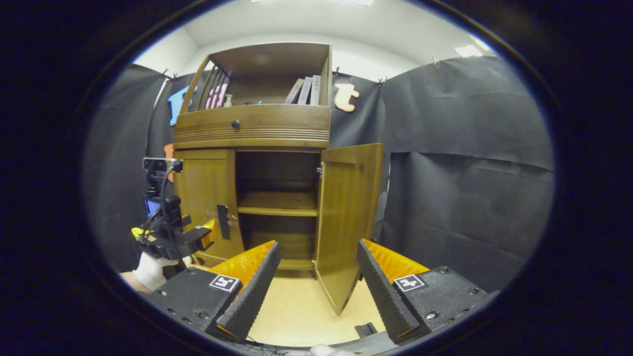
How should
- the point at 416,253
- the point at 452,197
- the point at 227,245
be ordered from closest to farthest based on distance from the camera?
the point at 227,245
the point at 452,197
the point at 416,253

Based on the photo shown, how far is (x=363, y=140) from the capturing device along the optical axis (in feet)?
3.48

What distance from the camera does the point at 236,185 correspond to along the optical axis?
1.481 ft

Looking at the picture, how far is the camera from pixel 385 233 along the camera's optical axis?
1.05 meters

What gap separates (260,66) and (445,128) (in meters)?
1.03

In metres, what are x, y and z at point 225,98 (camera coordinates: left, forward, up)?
(0.518, 0.663, 0.531)

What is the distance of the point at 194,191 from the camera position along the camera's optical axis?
16.70 inches

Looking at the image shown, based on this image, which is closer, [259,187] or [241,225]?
[241,225]

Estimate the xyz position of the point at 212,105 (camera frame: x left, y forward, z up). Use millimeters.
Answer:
(532, 579, 437)

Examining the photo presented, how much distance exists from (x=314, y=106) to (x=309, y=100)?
0.904 ft

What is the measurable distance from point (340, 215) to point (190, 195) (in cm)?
51.0

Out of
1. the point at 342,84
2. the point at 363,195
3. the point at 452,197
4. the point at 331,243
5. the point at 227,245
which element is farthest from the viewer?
the point at 342,84

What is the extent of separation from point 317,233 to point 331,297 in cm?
25.8

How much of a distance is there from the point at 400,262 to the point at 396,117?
114.3 cm

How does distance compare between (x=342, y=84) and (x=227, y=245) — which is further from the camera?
(x=342, y=84)

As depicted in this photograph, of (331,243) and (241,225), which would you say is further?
(241,225)

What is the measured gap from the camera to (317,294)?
18.26 inches

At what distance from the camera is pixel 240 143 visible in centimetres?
41.4

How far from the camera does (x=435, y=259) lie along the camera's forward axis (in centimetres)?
56.5

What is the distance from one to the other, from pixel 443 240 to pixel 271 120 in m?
0.95

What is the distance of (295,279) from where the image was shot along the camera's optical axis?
21.84 inches

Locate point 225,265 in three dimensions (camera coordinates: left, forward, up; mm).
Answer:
(69, 87, -70)

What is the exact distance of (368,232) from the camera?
0.22 metres
